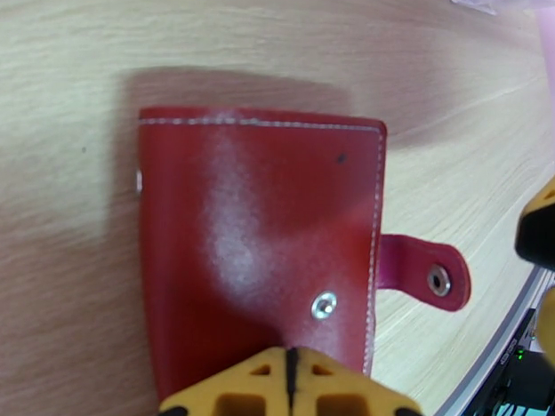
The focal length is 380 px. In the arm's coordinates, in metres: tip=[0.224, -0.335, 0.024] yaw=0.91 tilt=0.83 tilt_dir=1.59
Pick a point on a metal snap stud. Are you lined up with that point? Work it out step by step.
Metal snap stud: pixel (324, 305)
Spot straight below the gripper: (251, 341)
Offset right in the image ~ 0.014 m
Offset up in the image ~ 0.013 m
Image right, in the arm's axes = (cos(yaw), sin(yaw)) = (cos(0.91), sin(0.91)) = (0.614, 0.790)
Image up, in the arm's axes = (-sin(yaw), cos(yaw)) = (-0.790, 0.614)
Move = offset right * image right + offset up * image up = 0.014 * (0.614, 0.790) + 0.013 * (-0.790, 0.614) = (-0.002, 0.019) m
Target = tip + move = (0.224, -0.335) + (-0.002, 0.019) = (0.222, -0.316) m
Length of the move = sqrt((-0.002)**2 + 0.019**2) = 0.019 m
Lined up (within 0.02 m)? 0.019 < 0.02, so yes
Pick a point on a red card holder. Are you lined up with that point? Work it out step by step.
Red card holder: pixel (262, 200)
Spot straight below the gripper: (251, 341)
Offset right in the image ~ -0.008 m, after correcting for the viewing angle (in raw pixels, the point is right of the landing spot)
Offset up in the image ~ 0.043 m
Image right, in the arm's axes = (cos(yaw), sin(yaw)) = (cos(0.91), sin(0.91)) = (0.614, 0.790)
Image up, in the arm's axes = (-sin(yaw), cos(yaw)) = (-0.790, 0.614)
Move = offset right * image right + offset up * image up = -0.008 * (0.614, 0.790) + 0.043 * (-0.790, 0.614) = (-0.039, 0.020) m
Target = tip + move = (0.224, -0.335) + (-0.039, 0.020) = (0.185, -0.315) m
Length of the move = sqrt((-0.039)**2 + 0.020**2) = 0.044 m
Lined up (within 0.02 m)? 0.044 >= 0.02, so no
